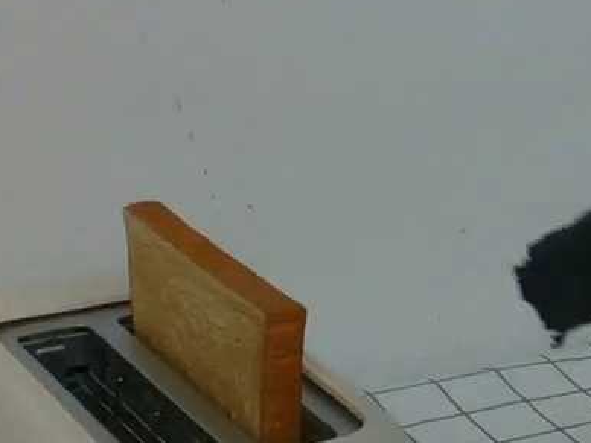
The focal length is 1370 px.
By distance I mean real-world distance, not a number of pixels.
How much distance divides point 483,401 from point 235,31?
0.972 ft

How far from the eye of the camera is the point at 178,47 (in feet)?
2.559

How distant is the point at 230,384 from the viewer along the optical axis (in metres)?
0.528

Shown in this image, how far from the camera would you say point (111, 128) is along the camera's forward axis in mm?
781

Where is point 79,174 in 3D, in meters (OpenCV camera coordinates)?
(-0.115, -0.024, 0.783)

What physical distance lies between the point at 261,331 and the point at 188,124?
0.314 meters

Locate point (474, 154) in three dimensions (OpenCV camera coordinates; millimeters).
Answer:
(114, -44, 881)

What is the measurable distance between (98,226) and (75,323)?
0.201 metres

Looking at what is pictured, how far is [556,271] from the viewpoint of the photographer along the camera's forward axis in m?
0.394

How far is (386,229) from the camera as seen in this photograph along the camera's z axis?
875 millimetres

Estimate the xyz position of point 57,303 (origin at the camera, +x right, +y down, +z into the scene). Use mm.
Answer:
(-101, 36, 615)

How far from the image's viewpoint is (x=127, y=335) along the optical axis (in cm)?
59.5

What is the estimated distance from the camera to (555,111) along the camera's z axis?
0.897 metres

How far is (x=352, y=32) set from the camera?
819 mm

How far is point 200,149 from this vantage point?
0.805m

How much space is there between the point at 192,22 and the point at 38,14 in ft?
0.266

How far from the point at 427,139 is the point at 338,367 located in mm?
160
